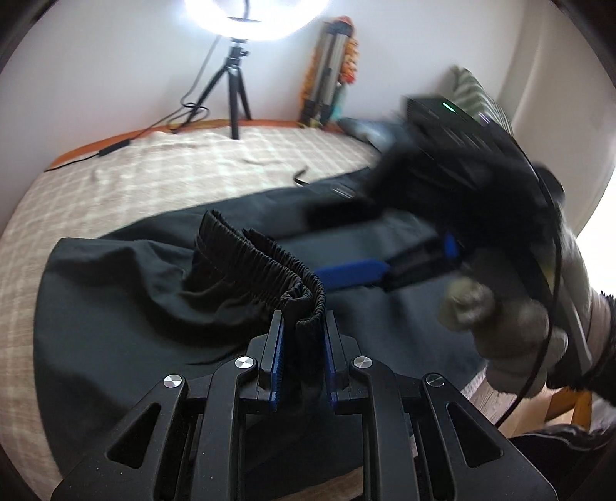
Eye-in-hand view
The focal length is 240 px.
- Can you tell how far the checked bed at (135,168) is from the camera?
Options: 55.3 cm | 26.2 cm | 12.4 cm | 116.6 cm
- 26.2 cm
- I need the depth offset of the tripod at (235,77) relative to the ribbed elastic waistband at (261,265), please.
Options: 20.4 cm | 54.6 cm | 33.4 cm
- 20.4 cm
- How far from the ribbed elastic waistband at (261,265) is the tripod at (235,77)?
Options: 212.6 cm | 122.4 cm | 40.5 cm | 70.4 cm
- 40.5 cm
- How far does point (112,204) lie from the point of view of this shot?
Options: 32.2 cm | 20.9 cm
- 20.9 cm
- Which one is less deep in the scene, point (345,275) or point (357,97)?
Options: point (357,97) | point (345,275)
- point (345,275)
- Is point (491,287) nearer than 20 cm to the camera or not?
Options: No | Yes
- Yes
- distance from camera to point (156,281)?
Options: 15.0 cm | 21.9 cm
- 15.0 cm
